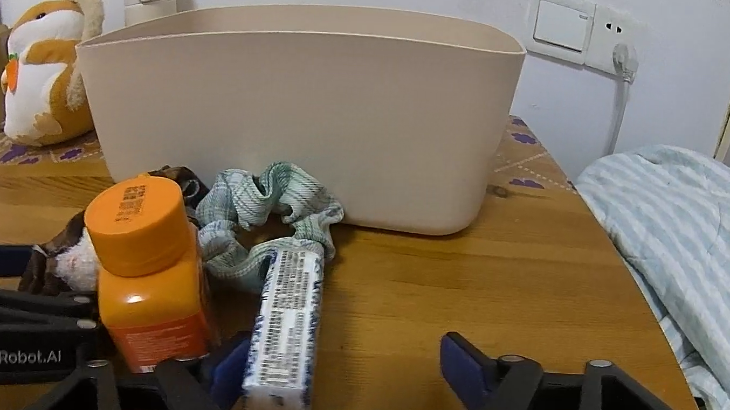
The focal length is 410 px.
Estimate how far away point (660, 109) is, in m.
0.43
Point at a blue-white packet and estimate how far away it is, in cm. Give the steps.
Position in the image: (288, 327)
Edges: (251, 340), (316, 347)
Size in pixels = sqrt((316 - 251)**2 + (347 - 340)**2) = 65 px
Real size ~ 2.1 cm
Distance = focal length * real size / size in pixels = 410 * 2.1 / 65 = 13.2 cm
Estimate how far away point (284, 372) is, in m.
0.11
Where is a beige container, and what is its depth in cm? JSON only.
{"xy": [304, 127], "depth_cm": 19.8}
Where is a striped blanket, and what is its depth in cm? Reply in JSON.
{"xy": [697, 246], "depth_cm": 24.8}
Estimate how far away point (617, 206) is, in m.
0.30
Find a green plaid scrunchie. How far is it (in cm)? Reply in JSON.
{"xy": [271, 203], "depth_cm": 18.9}
